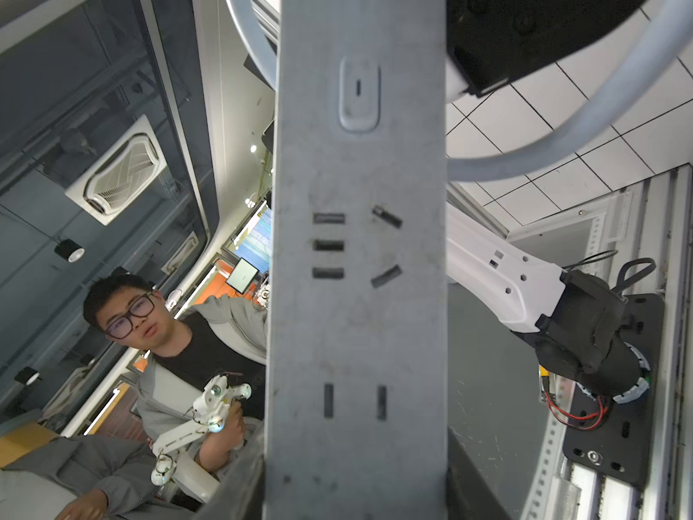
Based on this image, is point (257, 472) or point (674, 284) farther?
point (674, 284)

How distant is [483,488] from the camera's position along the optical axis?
0.064 metres

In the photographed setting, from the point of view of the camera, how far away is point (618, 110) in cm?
8.2

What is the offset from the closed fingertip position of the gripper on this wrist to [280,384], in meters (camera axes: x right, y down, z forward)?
(-0.020, -0.022, -0.023)

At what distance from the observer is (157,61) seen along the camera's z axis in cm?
213.3

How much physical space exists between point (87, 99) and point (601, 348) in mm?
3111

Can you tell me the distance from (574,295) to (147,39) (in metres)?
2.701

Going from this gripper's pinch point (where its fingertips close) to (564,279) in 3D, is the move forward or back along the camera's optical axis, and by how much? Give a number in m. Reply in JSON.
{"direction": "forward", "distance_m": 0.162}

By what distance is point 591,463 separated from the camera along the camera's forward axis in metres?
0.293

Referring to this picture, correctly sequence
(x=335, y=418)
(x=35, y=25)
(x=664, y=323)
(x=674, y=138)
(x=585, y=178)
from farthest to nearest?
(x=35, y=25) > (x=585, y=178) > (x=674, y=138) > (x=664, y=323) > (x=335, y=418)

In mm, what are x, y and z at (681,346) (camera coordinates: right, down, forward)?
(353, 85, 295)

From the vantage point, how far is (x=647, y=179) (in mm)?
427

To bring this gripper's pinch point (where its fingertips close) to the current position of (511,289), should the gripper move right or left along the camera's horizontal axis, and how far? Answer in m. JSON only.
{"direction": "right", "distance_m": 0.146}

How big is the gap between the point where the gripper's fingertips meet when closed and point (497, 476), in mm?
390

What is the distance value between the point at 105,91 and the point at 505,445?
3.134 m

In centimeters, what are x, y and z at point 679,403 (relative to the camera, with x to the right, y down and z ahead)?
(32.6, 13.0, 27.4)

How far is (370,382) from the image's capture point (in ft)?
0.235

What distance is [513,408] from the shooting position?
0.398 meters

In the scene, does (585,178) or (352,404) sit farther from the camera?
(585,178)

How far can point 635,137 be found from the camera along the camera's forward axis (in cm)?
39.3

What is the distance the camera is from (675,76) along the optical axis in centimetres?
33.1

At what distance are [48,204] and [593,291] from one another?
376.8cm

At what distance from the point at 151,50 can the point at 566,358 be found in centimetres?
275.8

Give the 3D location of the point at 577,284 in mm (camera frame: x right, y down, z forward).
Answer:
(207, 20, 254)

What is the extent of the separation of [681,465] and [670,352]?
0.321 ft

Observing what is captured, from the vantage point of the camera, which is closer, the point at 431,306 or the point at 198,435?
the point at 431,306

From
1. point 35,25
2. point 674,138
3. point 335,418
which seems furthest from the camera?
point 35,25
